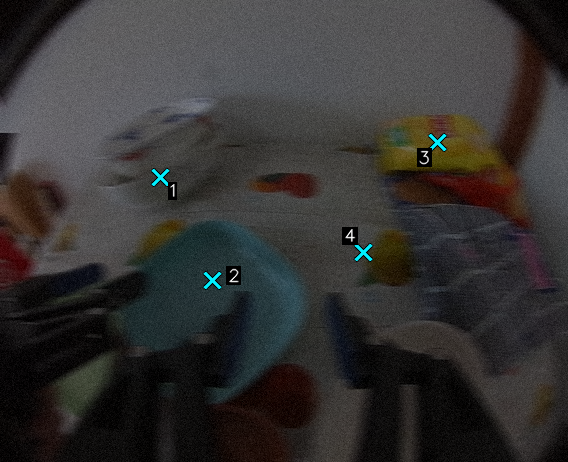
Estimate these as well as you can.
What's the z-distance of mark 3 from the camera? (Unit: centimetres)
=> 21.7 centimeters.
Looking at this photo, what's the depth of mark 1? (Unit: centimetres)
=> 19.6 centimeters.
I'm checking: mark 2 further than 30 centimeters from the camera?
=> No.
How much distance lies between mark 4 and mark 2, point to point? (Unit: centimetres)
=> 14.6 centimeters.
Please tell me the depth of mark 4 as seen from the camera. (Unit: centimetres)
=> 20.8 centimeters.
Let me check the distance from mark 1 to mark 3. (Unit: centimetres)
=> 33.8 centimeters.
